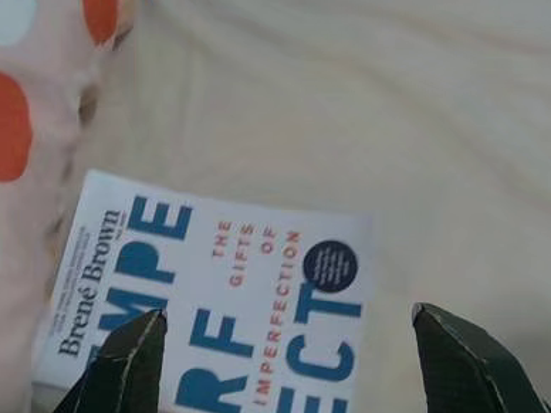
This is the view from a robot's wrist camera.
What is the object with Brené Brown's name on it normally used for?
Reading
Is point column 394, row 17 set back farther from the camera than the book seen at column 210, row 327? (Y/N)
Y
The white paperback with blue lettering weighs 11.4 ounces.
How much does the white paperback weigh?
It weighs 11.4 ounces.
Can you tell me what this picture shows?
A white book with large blue letters and smaller red text lies on a cream sheet beside a pink patterned fabric, with two dark gripper fingers at the bottom.
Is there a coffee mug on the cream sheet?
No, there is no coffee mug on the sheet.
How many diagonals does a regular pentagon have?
Five diagonals
